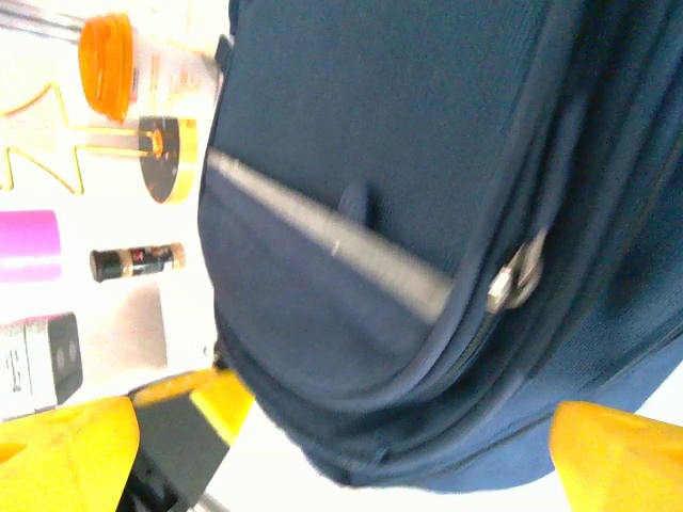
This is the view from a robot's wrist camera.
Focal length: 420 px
**Work out how far point [622, 390] is from the camera's viewpoint. Give it in millimeters. Just the number.**
126

**does the camera sit more than 100 mm from point [245, 99]**
yes

**Given 100 mm, is point [210, 405] nearer the camera than that?**
no

**Depth to point [153, 221], please. Give it in millimeters. Just the number.**
634

**Can you tell how far point [130, 417] is from the camera? Give it in millimeters. Just the number.**
93

**Find the distance between point [415, 476] and the camera. Give it in millimeters. Just the number.**
143

**Find the distance between point [210, 405] and point [130, 417]. Give it in millimeters. Just the number.**
127

**In this picture, how far from the camera is point [432, 364]? Give it in millimeters. Just the number.**
110

